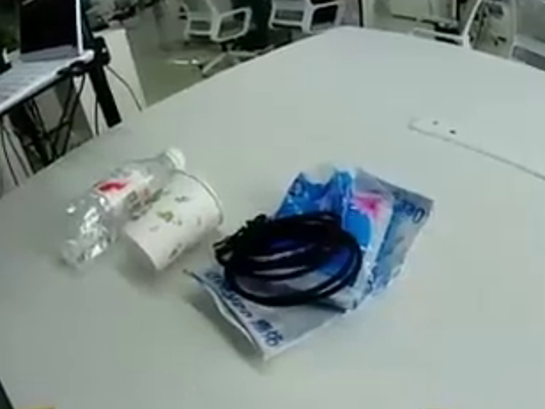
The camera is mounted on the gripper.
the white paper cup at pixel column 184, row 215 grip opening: 5.2cm
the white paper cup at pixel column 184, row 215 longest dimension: 8.2cm
